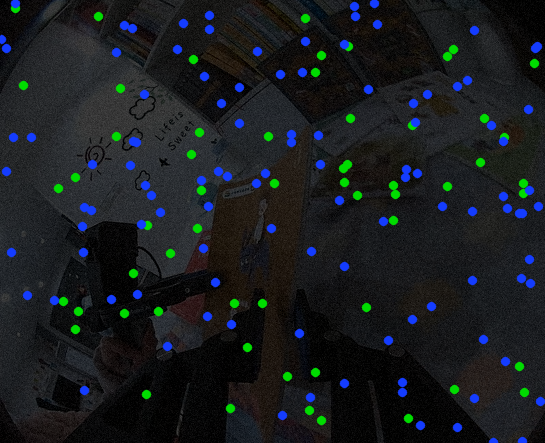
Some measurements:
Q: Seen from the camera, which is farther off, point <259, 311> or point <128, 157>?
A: I'd go with point <128, 157>.
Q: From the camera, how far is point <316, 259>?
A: Its depth is about 25.6 cm.
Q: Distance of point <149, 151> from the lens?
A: 148.6 cm, roughly.
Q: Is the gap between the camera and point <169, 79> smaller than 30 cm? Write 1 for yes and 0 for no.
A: 0
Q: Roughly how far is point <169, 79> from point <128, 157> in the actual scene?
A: Around 120.0 cm.
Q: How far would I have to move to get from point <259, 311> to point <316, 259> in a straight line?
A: Roughly 16.9 cm.
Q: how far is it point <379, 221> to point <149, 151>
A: About 192.0 cm, straight-line.
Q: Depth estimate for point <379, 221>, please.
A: 21.7 cm from the camera.
